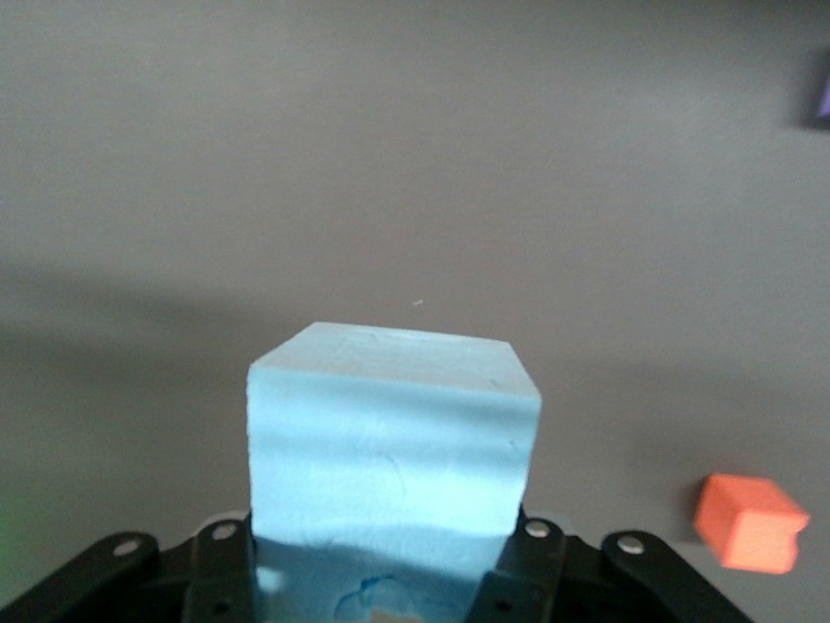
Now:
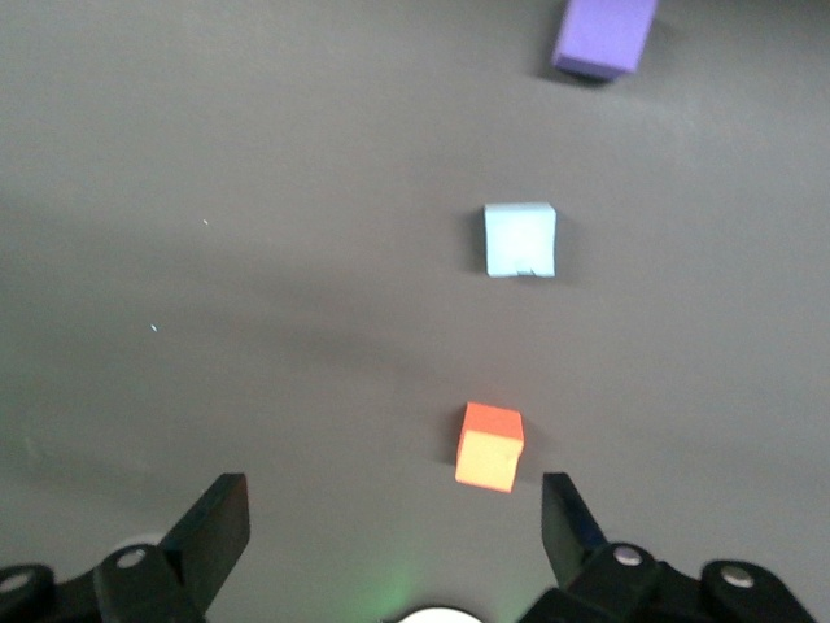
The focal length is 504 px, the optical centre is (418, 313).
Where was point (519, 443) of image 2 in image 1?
[802, 517]
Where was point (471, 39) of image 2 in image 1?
[729, 92]
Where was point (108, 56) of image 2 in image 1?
[312, 128]
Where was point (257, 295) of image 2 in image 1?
hidden
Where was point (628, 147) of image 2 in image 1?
out of view
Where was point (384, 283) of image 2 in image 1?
[620, 354]
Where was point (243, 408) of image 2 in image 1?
hidden
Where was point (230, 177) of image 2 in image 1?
[448, 251]
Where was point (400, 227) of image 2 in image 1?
[641, 294]
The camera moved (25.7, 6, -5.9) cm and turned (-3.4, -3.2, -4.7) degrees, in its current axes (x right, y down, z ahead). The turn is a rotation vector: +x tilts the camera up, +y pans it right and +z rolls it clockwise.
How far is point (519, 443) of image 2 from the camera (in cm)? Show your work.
Match in image 1: (802, 517)
Lens distortion: small
Corrected for the turn = (802, 517) rotated by (3.4, 3.2, 4.7) degrees = (821, 523)
Shift in x = 821 - 519 = 302 px
Pixels from centre = 821 - 418 = 403 px
Depth = (focal length × move right - pixels from centre × move ahead) / shift = (504 × 25.7 - 403 × (-5.9)) / 302 = (12952.8 - (-2377.7)) / 302 = 15330.5 / 302 = 50.8 cm
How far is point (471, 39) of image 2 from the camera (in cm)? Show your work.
Match in image 1: (729, 92)
Lens distortion: small
Corrected for the turn = (729, 92) rotated by (3.4, 3.2, 4.7) degrees = (799, 75)
Shift in x = 799 - 471 = 328 px
Pixels from centre = 799 - 418 = 381 px
Depth = (focal length × move right - pixels from centre × move ahead) / shift = (504 × 25.7 - 381 × (-5.9)) / 328 = (12952.8 - (-2247.9)) / 328 = 15200.7 / 328 = 46.3 cm
